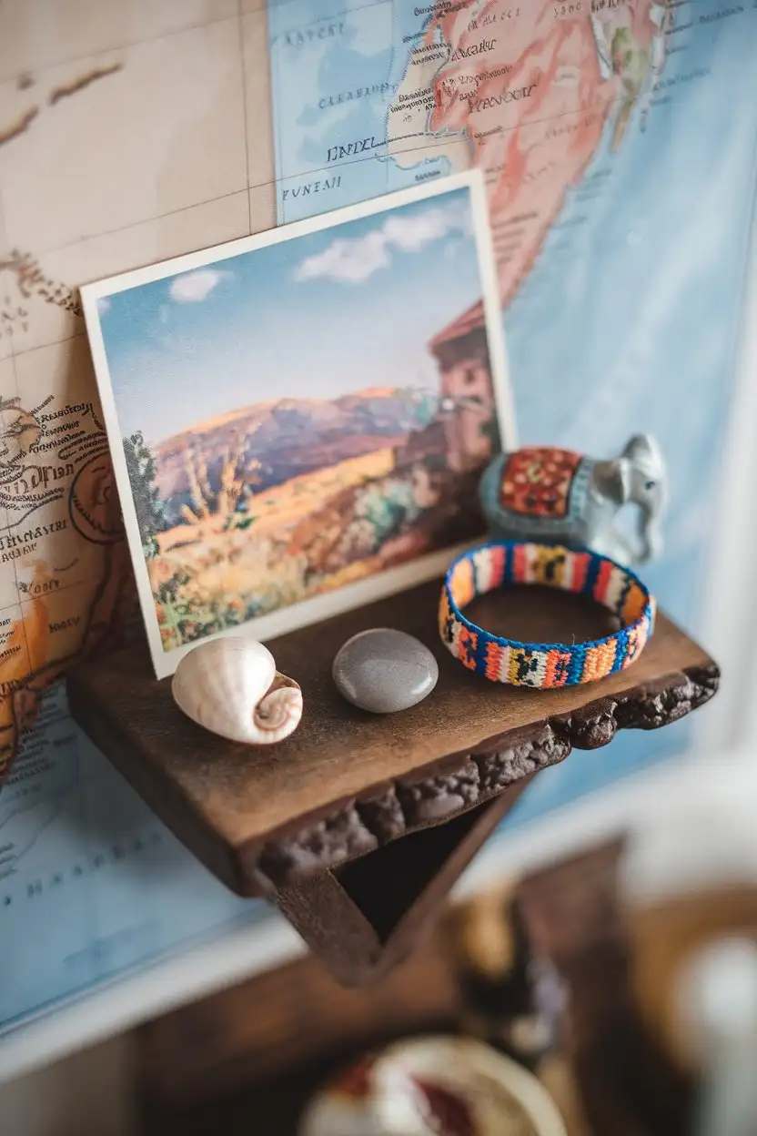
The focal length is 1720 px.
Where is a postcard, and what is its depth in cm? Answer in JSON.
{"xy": [303, 412], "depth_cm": 55.6}
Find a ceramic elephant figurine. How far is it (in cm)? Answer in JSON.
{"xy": [578, 498], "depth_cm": 56.3}
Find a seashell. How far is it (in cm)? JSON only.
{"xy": [237, 692], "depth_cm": 51.6}
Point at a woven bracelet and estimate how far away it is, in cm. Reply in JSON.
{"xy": [553, 575], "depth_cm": 58.1}
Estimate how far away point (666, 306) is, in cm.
62.4
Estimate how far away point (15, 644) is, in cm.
54.6
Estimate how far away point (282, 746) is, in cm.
53.0
